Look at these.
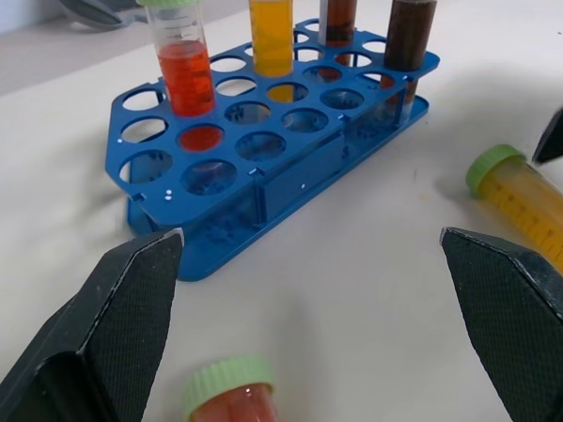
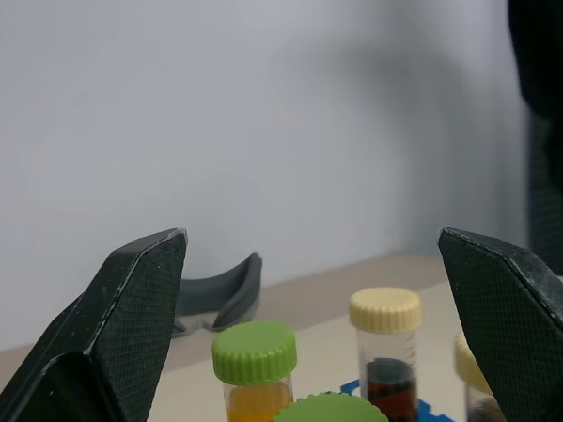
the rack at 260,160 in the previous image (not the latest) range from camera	20.4cm.
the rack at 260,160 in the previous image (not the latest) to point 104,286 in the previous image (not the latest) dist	14.6cm.
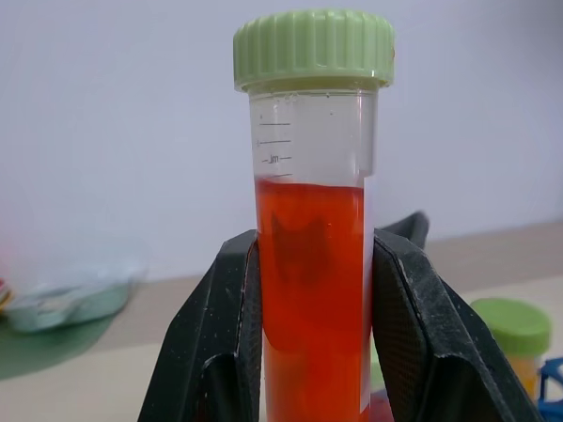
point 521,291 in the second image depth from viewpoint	6.6cm.
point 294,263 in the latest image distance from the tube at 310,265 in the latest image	0.4cm.
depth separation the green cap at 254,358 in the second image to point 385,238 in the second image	65.8cm.
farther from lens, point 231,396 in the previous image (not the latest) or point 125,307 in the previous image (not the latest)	Point 231,396 in the previous image (not the latest).
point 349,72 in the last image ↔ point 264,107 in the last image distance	1.9cm.
